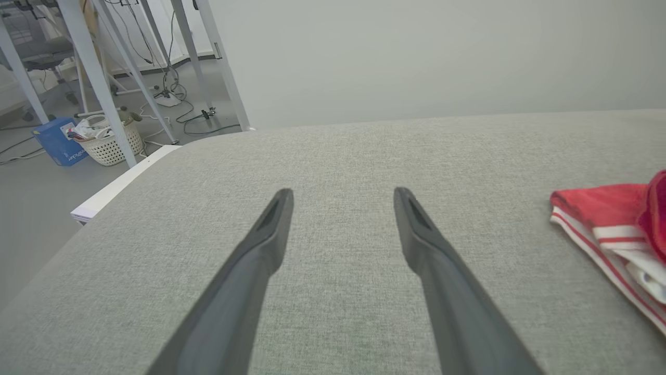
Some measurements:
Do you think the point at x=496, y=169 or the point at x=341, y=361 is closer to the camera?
the point at x=341, y=361

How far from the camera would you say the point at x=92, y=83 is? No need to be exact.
~81 cm

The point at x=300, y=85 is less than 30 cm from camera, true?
no

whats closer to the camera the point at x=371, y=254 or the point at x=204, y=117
the point at x=371, y=254

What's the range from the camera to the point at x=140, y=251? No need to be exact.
~23 cm

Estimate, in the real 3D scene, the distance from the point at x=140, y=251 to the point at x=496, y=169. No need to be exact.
~35 cm

